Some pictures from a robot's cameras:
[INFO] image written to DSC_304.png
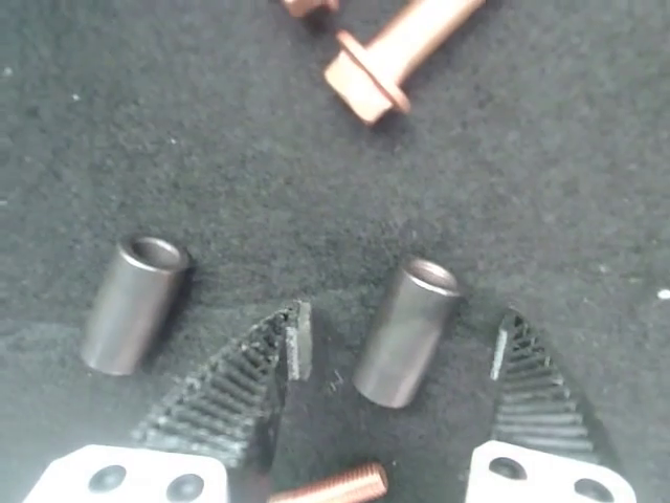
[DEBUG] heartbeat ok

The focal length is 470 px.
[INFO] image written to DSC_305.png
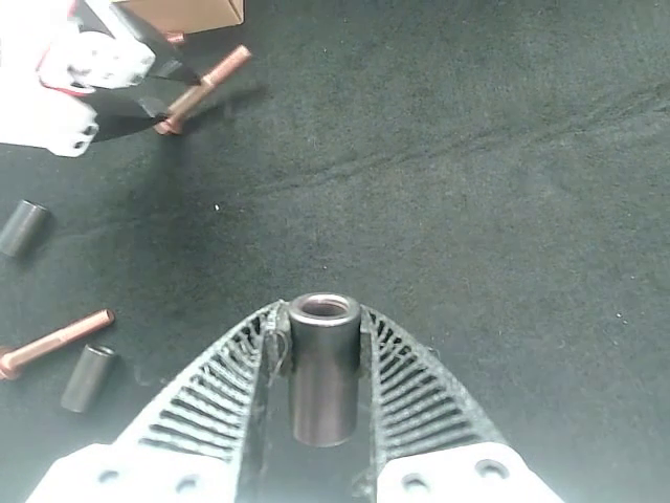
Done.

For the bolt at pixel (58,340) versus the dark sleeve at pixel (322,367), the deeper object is the bolt.
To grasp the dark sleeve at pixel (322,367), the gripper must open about 1.8 cm.
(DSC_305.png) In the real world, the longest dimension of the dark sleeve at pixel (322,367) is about 4.2 cm.
